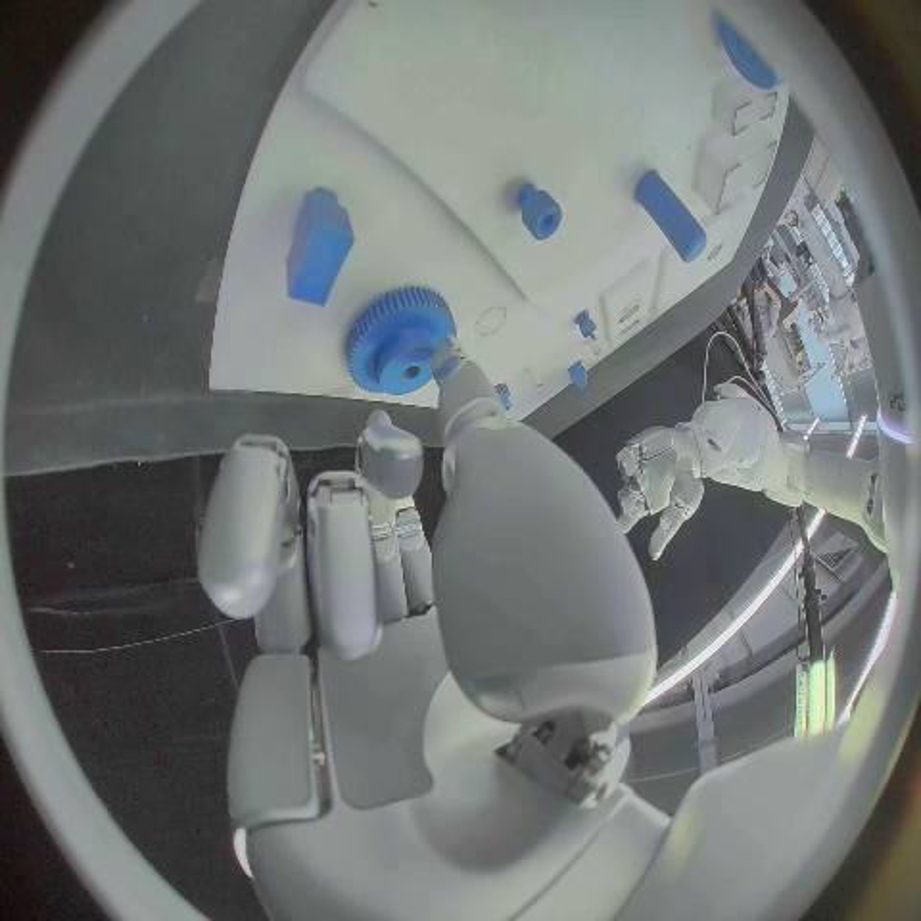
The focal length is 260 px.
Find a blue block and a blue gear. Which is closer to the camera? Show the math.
Blue block: at (325, 238), depth ~ 5.3 cm
Blue gear: at (392, 346), depth ~ 11.7 cm
Comparison: 5.3 < 11.7
Closer to the camera: blue block
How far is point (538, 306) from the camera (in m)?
0.166
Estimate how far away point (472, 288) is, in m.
0.132
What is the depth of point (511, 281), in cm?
13.6
